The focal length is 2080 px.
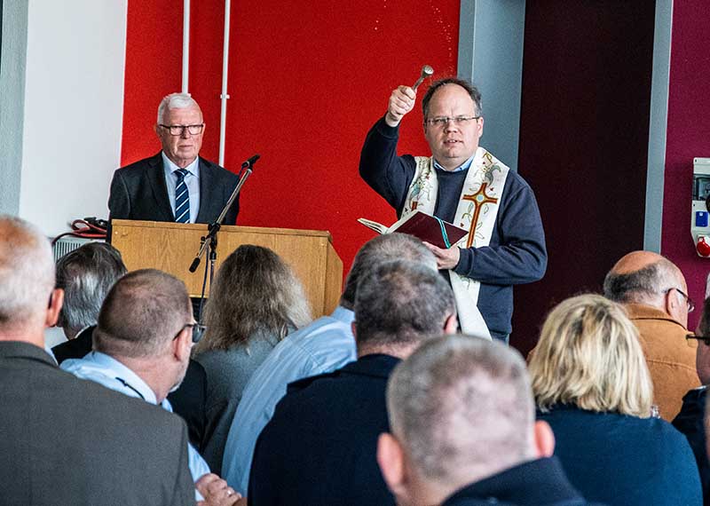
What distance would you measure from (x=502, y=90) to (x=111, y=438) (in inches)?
304

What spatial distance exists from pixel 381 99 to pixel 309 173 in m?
0.63

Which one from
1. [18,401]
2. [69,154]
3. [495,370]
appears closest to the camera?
[495,370]

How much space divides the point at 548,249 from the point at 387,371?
7.67 m

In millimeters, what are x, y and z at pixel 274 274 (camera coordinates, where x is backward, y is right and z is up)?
(-6248, -241, -65)

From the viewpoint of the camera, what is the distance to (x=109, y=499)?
3869 millimetres

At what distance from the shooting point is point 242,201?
39.6ft

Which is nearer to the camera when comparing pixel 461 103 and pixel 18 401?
pixel 18 401

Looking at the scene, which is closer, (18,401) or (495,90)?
(18,401)

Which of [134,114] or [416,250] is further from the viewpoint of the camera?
[134,114]

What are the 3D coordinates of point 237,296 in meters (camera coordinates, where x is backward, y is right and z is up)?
(-6.17, -0.35, -0.13)

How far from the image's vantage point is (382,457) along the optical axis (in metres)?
2.41

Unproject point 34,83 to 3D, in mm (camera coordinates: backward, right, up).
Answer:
(-10165, -1566, 829)

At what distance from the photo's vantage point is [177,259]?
7987 millimetres

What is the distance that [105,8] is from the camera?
1141 cm

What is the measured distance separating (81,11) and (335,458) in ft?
24.4

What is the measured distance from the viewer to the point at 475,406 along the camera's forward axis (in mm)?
2256

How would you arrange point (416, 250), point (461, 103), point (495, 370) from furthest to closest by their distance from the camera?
point (461, 103) > point (416, 250) > point (495, 370)

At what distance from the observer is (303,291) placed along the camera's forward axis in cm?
636

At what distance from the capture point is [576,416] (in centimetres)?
434

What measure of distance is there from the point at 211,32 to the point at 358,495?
29.2ft

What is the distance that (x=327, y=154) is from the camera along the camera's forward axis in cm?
1184

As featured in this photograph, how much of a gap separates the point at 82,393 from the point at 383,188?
14.4ft
